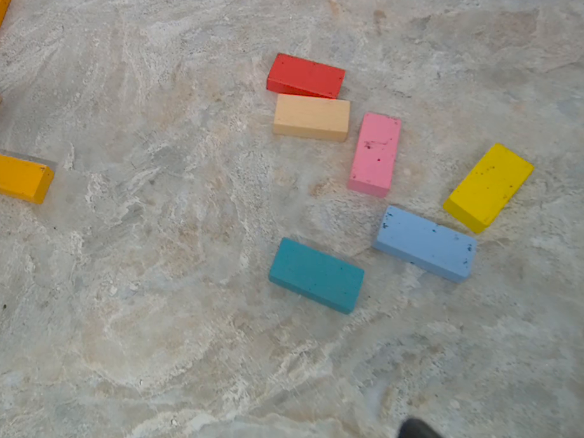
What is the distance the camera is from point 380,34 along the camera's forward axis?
41.8cm

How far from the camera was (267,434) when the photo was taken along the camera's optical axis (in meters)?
0.285

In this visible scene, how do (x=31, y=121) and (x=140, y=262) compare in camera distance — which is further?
(x=31, y=121)

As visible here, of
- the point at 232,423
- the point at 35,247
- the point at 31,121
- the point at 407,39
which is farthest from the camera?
the point at 407,39

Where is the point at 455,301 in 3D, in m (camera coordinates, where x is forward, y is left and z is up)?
(0.330, -0.107, -0.052)

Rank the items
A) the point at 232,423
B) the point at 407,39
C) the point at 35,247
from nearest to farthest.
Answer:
the point at 232,423 → the point at 35,247 → the point at 407,39

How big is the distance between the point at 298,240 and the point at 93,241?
0.161 m

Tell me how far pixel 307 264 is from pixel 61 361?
188mm

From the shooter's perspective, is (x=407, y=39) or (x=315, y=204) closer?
(x=315, y=204)

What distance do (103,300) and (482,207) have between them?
0.929ft

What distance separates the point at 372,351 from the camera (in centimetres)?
31.1

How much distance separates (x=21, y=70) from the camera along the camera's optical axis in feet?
1.221

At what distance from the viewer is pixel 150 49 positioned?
1.288 feet

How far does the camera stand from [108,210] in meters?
0.329

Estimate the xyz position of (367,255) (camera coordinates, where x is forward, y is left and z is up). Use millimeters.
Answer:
(337, -51, -24)

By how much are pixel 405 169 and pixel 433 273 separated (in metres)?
0.080

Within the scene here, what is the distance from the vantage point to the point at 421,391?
306 mm

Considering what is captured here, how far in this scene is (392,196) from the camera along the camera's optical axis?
0.356 metres

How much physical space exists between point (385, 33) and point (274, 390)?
0.311m

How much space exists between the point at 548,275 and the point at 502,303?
3.8 centimetres

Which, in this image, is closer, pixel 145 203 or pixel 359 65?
pixel 145 203

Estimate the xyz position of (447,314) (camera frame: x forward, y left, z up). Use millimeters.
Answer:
(326, -101, -60)

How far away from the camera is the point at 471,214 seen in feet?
1.115
